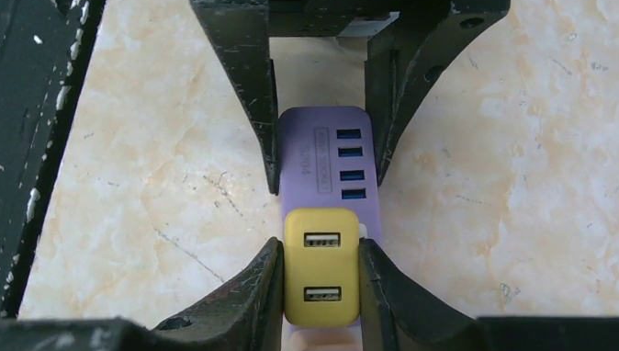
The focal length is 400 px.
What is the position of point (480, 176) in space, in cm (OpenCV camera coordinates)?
(10.2, 0.1, 23.0)

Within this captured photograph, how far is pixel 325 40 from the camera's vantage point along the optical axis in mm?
249

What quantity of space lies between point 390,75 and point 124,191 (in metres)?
0.162

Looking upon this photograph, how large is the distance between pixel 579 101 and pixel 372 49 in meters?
0.142

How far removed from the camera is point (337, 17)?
0.566 ft

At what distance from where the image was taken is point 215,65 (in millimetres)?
247

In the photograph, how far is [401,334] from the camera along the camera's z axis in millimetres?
66

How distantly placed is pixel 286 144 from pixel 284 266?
84mm

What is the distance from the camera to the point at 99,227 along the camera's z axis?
0.230 metres

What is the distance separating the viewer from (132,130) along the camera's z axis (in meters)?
0.240

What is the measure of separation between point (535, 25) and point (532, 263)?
151 millimetres

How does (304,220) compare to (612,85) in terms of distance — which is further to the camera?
(612,85)

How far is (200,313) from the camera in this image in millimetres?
82

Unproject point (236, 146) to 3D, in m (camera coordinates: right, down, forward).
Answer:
(-0.042, -0.017, 0.237)

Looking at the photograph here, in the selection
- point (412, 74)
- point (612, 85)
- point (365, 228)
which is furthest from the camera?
point (612, 85)

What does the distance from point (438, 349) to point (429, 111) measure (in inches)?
8.42

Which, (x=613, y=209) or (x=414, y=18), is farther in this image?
(x=613, y=209)

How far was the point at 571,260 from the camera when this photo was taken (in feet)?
0.719

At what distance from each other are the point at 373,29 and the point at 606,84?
15.3cm

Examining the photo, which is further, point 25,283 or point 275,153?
point 25,283

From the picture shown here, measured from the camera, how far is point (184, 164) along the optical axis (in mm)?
236

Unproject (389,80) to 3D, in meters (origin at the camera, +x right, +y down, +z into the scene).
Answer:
(0.036, -0.042, 0.176)

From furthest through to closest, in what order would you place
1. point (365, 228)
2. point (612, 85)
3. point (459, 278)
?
1. point (612, 85)
2. point (459, 278)
3. point (365, 228)
